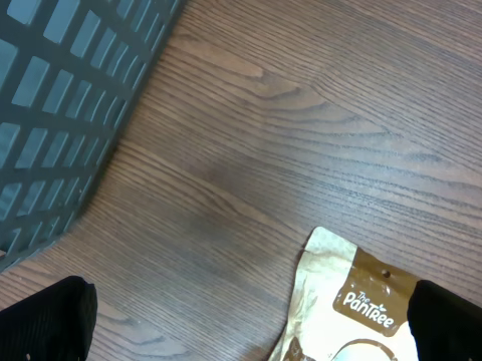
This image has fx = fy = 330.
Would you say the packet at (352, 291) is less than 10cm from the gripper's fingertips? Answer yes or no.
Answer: No.
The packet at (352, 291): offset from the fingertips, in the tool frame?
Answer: 10.0cm to the right, 15.5cm down and 15.8cm forward.
